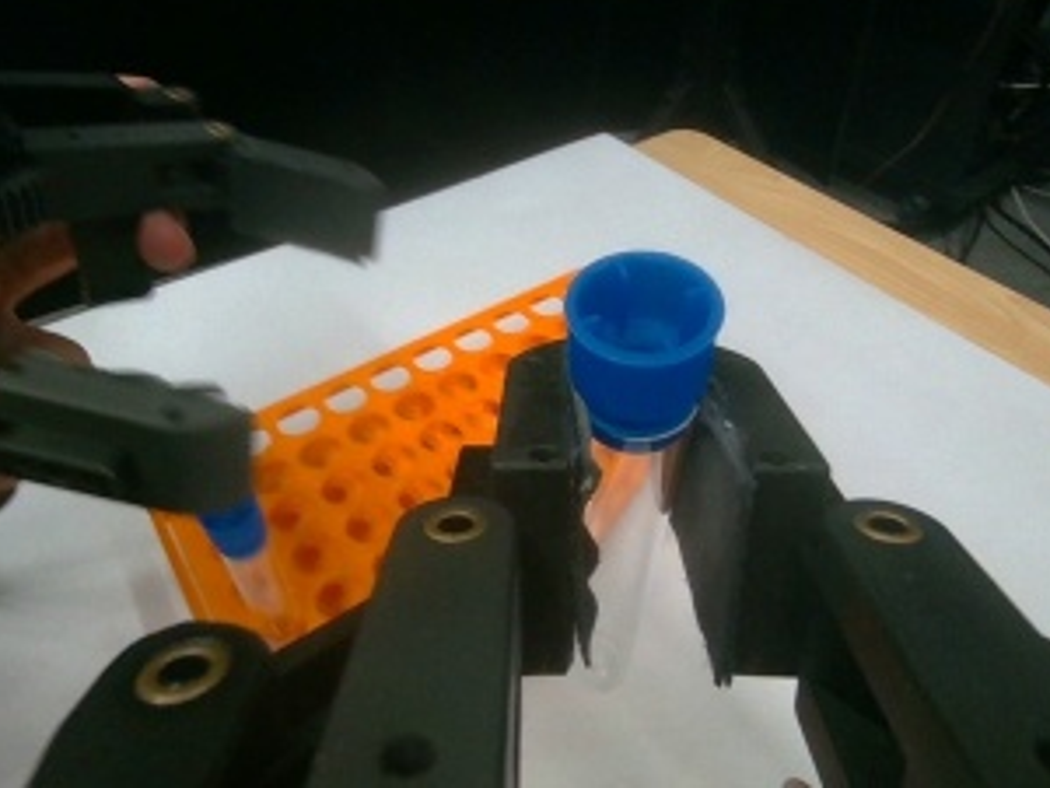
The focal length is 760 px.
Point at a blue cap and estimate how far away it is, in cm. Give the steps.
Position in the image: (642, 306)
Endpoints: (644, 253), (644, 446)
Size in pixels = 446 - 253 = 193 px
Physical size ≈ 1.8 cm
Depth = focal length × physical size / size in pixels = 760 × 1.8 / 193 = 7.1 cm
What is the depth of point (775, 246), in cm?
51.1
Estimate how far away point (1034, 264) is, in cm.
157.6
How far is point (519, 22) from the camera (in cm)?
127.7
